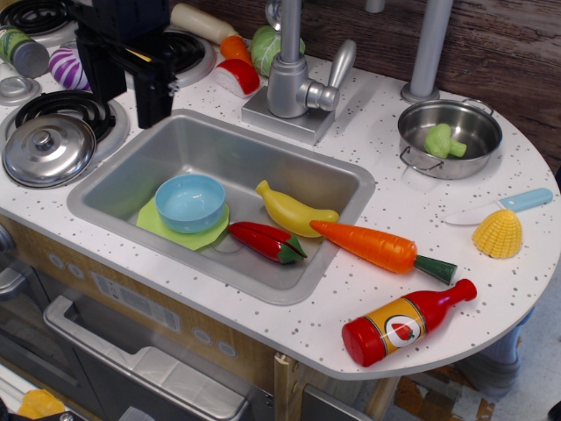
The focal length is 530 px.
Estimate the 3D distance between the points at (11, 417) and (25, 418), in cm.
0.7
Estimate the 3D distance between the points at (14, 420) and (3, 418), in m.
0.006
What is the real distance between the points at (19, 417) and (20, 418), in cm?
0.1
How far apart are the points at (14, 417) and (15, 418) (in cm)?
0.1
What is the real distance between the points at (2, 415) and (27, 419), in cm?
1.3
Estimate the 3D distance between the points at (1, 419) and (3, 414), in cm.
0.3
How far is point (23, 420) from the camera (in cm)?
25.9
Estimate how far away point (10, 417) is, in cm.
26.0
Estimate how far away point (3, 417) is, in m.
0.26
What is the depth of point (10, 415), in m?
0.26
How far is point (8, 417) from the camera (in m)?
0.26
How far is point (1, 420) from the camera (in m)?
0.26
